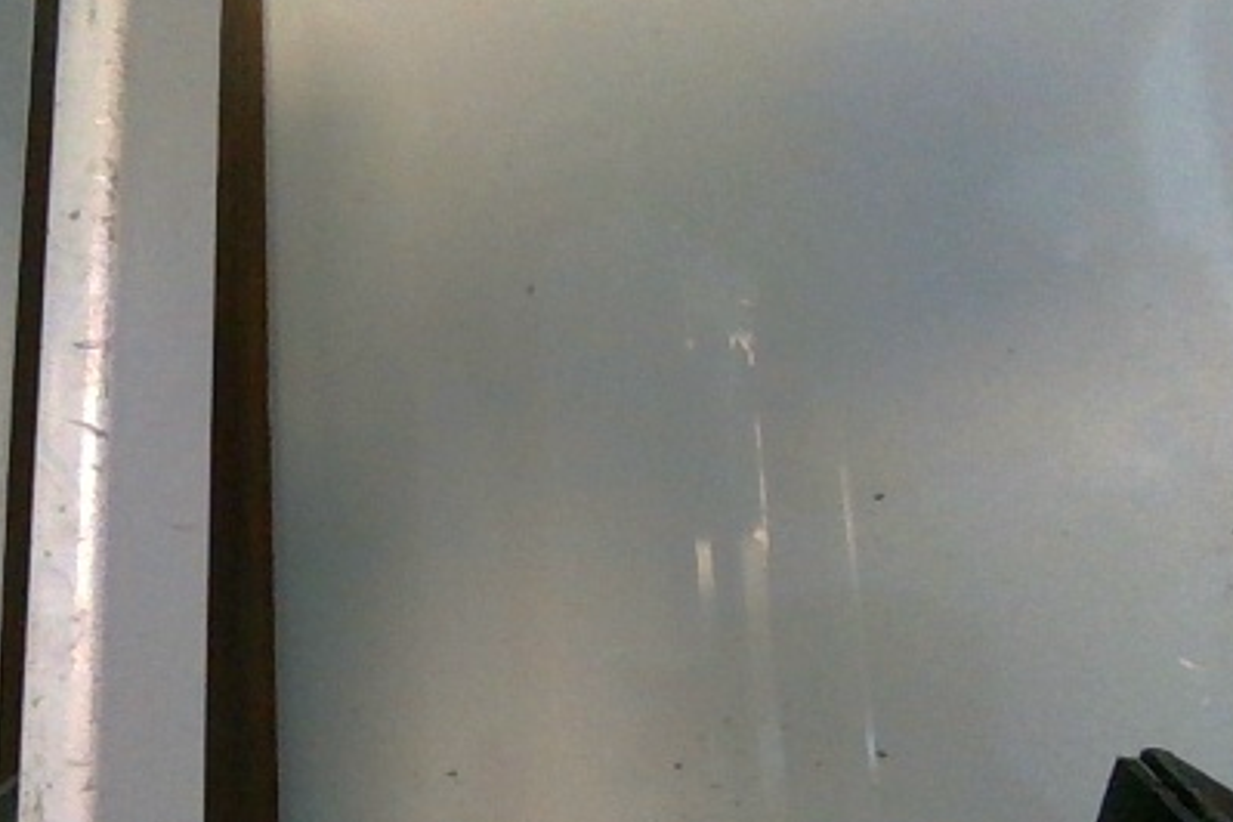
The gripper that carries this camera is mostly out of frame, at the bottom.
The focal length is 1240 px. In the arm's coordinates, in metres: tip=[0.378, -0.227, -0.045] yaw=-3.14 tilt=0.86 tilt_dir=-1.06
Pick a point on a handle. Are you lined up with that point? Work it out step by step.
Handle: at (122, 526)
Spot straight below the gripper: (896, 802)
Offset right in the image ≈ -0.021 m
Offset up in the image ≈ 0.018 m
Image right, in the arm's axes = (cos(yaw), sin(yaw)) = (cos(-3.14), sin(-3.14)) = (-1.000, -0.002)
Image up, in the arm's axes = (-sin(yaw), cos(yaw)) = (0.002, -1.000)
Move = offset right · image right + offset up · image up = -0.021 · (-1.000, -0.002) + 0.018 · (0.002, -1.000) = (0.021, -0.018) m
Target = tip + move = (0.378, -0.227) + (0.021, -0.018) = (0.399, -0.245) m
Length of the move = √(0.021² + (-0.018)²) = 0.028 m
Lined up (within 0.02 m)? 0.028 ≥ 0.02, so no
